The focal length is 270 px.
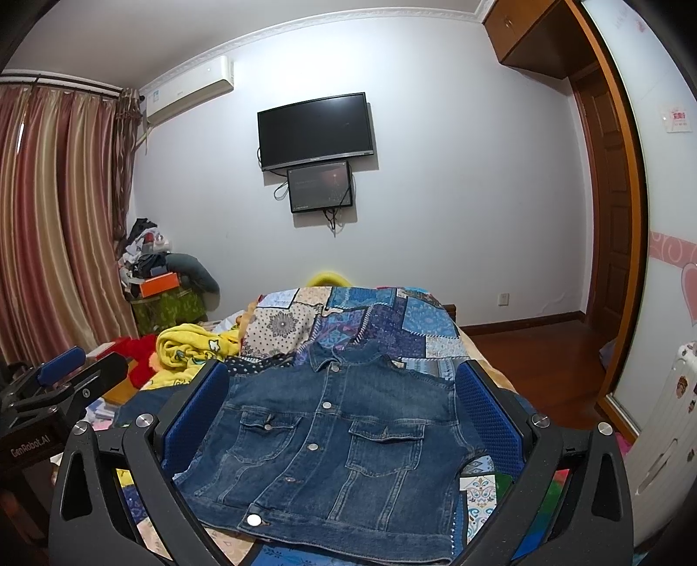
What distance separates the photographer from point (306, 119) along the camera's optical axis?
144.7 cm

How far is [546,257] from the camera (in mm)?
1561

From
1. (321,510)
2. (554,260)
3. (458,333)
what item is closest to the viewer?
(321,510)

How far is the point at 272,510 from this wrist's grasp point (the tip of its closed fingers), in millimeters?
261

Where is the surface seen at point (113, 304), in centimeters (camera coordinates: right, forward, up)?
(-159.5, 139.6, -11.4)

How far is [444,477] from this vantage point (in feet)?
0.948

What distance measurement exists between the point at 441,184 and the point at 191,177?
5.852ft

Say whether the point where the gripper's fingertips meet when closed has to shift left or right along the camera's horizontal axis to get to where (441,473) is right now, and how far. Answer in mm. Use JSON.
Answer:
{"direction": "right", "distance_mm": 145}

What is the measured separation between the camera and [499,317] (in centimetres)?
173.8

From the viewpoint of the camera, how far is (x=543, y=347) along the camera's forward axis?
1415 mm

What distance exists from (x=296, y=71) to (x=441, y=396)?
2.020 metres

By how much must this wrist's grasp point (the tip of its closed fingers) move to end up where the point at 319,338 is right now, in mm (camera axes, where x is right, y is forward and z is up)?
(-66, 721, -126)

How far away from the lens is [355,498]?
26.0cm

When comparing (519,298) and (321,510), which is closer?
(321,510)

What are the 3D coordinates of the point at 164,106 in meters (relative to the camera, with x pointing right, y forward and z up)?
(-1.381, 1.405, 1.428)

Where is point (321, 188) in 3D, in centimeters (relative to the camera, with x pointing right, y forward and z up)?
(-11.6, 156.4, 60.9)

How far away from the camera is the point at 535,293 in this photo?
1.648 m

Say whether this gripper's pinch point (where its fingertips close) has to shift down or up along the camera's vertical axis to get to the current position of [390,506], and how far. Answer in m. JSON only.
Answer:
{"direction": "down", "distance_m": 0.230}

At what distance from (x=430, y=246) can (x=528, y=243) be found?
2.497ft

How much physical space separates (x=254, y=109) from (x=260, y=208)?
739 mm

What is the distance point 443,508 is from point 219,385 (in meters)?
0.324

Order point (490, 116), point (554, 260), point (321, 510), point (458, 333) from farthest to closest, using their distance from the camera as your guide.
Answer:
point (554, 260) → point (490, 116) → point (458, 333) → point (321, 510)

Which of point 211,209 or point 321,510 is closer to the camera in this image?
point 321,510

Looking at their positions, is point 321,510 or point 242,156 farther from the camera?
point 242,156

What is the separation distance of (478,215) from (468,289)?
1.689 feet

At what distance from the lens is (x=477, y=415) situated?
87mm

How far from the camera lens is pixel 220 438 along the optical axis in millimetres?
439
